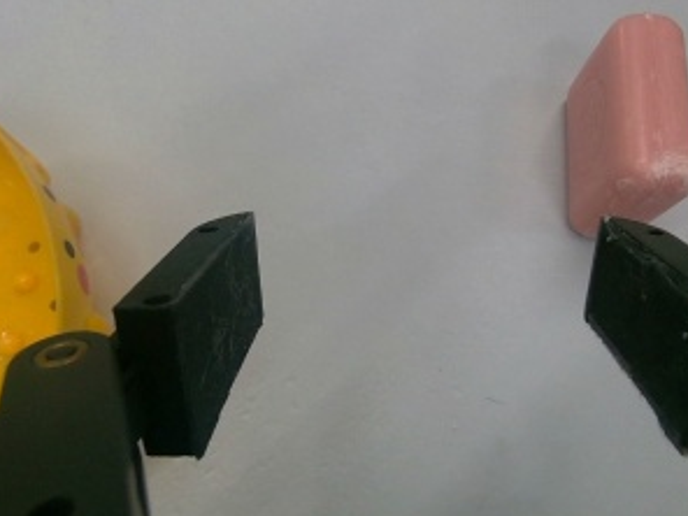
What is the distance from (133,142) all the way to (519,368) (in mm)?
188

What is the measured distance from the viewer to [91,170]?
0.224 metres

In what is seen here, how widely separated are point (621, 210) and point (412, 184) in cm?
8.5

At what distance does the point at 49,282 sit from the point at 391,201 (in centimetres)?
13.0

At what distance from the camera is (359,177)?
0.221 metres

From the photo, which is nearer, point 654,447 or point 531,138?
point 654,447

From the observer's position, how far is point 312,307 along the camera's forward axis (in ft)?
0.661

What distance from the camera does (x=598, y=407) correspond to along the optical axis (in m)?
0.185

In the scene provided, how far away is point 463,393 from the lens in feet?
0.619

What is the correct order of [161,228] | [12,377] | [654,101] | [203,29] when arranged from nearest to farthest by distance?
[12,377] < [654,101] < [161,228] < [203,29]

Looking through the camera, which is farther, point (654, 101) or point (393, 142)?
point (393, 142)

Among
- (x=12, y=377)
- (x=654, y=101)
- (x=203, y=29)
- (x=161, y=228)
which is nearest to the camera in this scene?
(x=12, y=377)

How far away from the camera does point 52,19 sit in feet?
0.826

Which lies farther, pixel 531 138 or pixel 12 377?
pixel 531 138

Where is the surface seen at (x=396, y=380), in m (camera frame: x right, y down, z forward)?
(0.020, 0.046, 0.191)

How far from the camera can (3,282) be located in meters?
0.183

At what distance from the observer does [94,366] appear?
7.3cm

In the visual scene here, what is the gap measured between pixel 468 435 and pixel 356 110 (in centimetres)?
14.8

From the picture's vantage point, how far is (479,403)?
0.187m

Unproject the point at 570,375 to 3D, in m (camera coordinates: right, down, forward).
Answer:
(0.089, 0.046, 0.190)

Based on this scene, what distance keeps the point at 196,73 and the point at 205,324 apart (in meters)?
0.188

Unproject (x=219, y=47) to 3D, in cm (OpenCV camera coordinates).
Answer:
(-5.8, -10.0, 24.6)

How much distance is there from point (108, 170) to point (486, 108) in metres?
0.170
